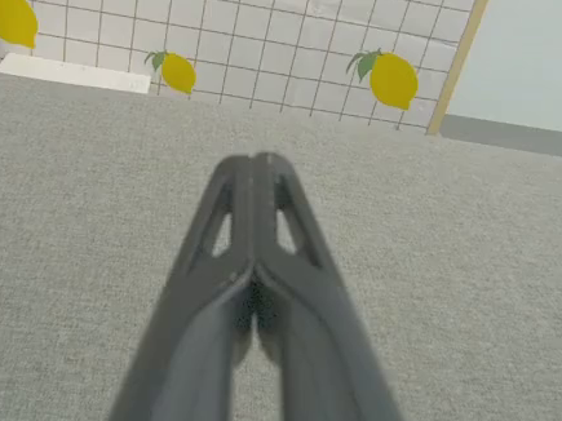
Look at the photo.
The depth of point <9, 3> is 86.1 cm.
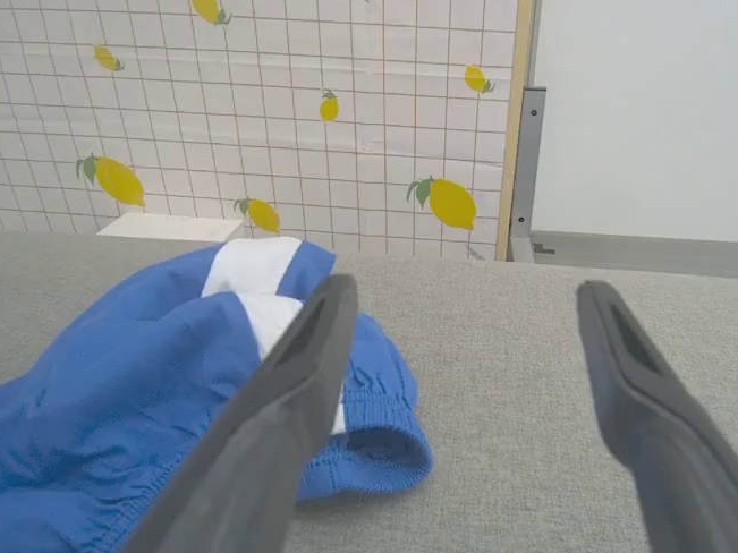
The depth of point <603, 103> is 95.3 cm.
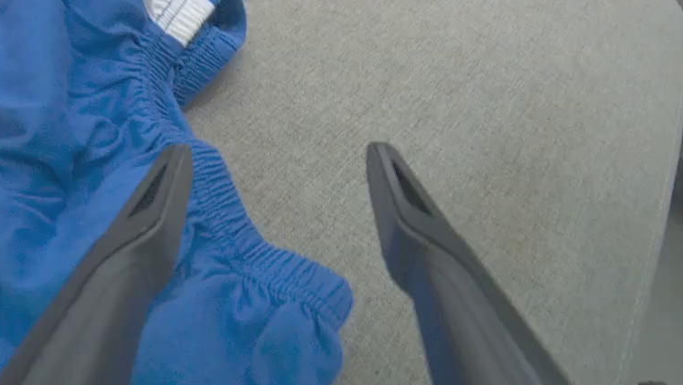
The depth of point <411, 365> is 18.0 cm.
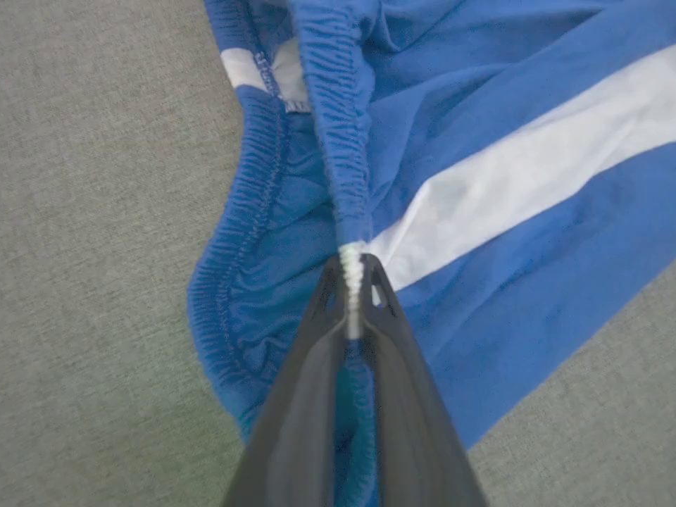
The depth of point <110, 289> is 12.1 cm.
